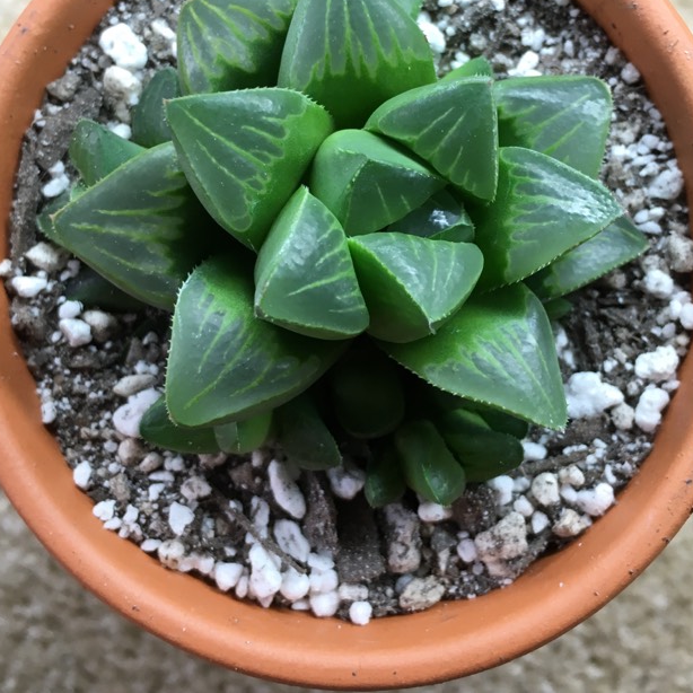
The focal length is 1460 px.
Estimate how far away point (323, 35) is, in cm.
16.7
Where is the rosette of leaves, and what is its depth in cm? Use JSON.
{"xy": [345, 234], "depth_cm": 16.1}
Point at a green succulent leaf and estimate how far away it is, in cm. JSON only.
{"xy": [494, 357], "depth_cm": 16.4}
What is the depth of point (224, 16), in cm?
17.4
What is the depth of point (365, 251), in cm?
15.6
